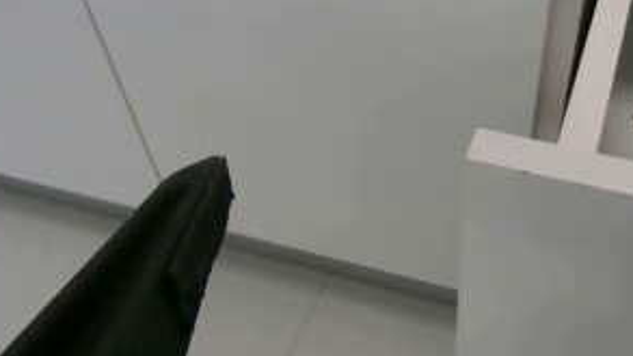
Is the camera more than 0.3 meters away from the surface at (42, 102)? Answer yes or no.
Yes.

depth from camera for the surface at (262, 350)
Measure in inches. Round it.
31 inches.

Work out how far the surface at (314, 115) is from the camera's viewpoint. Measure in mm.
596 millimeters.

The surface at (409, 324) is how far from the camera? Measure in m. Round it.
0.76 meters.

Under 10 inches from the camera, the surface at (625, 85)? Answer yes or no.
No.

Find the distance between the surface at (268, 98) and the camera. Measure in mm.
604 millimeters.

